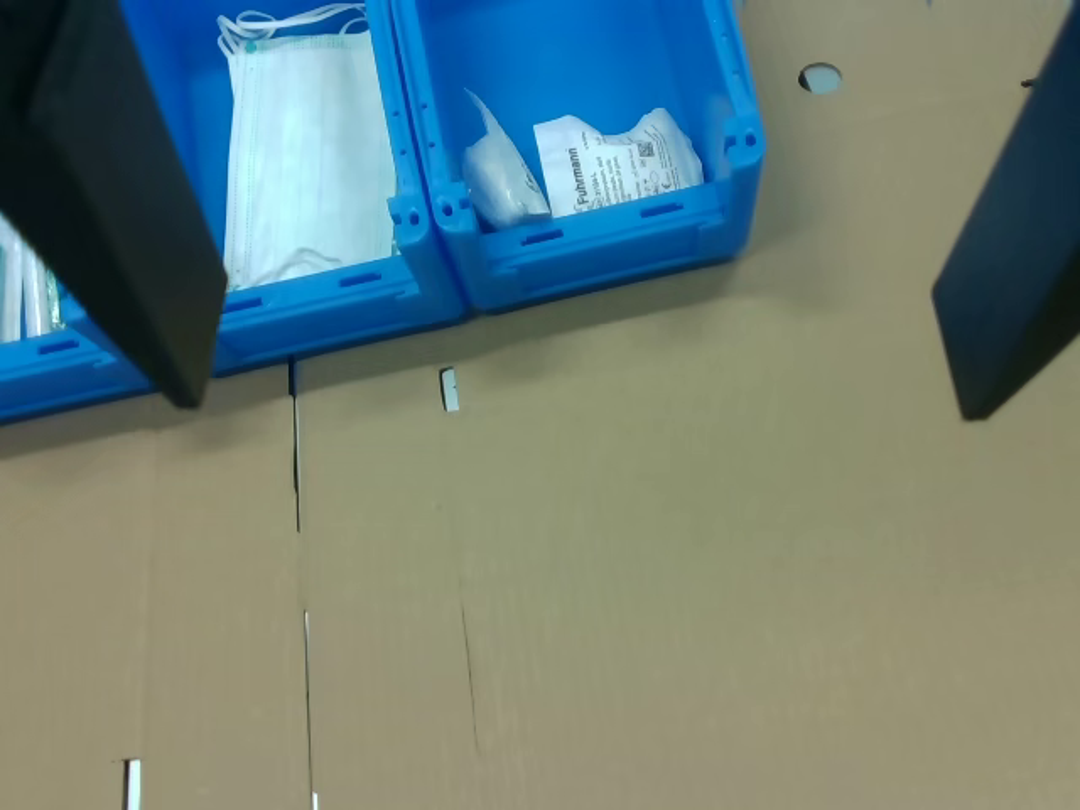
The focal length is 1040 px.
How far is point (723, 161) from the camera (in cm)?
47.1
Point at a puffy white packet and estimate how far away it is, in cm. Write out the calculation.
Pixel: (594, 169)
Edges: (544, 171), (689, 138)
Apparent size = sqrt((689 - 544)^2 + (171 - 138)^2) = 149 px
Actual size ≈ 7.8 cm
Distance from the camera = focal length * actual size / apparent size = 1040 * 7.8 / 149 = 54.4 cm
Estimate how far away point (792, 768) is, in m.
0.424
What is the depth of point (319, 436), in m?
0.538
